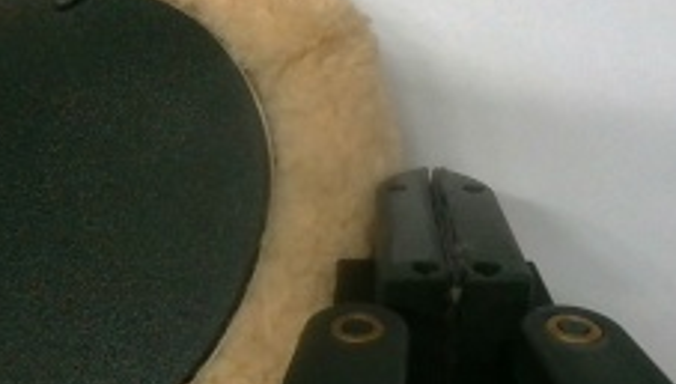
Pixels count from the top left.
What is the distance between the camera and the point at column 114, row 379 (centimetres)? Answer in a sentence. The point at column 114, row 379 has a depth from the camera of 9.6 centimetres.
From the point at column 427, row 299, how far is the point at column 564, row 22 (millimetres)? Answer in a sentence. Measured point to point, the point at column 427, row 299 and the point at column 564, row 22 are 89 millimetres apart.
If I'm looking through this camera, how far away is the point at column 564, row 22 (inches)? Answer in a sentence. In camera coordinates, the point at column 564, row 22 has a depth of 5.5 inches.
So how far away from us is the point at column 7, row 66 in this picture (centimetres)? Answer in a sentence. The camera sees the point at column 7, row 66 at a depth of 13.2 centimetres.
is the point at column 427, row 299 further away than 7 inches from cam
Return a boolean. false
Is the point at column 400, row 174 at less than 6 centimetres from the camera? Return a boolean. false
